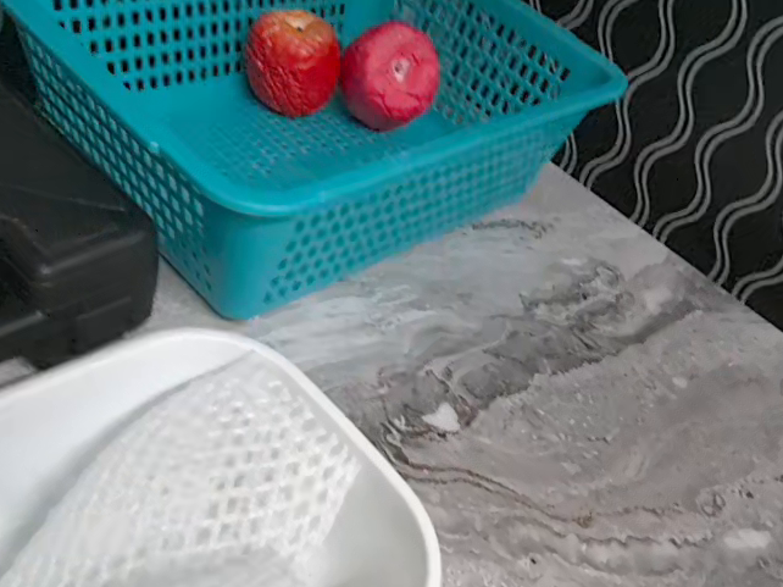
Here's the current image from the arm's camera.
For the teal basket @ (277, 200) versus the red apple @ (294, 43) in the camera frame, the vertical direction is down.
the red apple @ (294, 43) is the destination; in depth from the camera, the teal basket @ (277, 200) goes farther
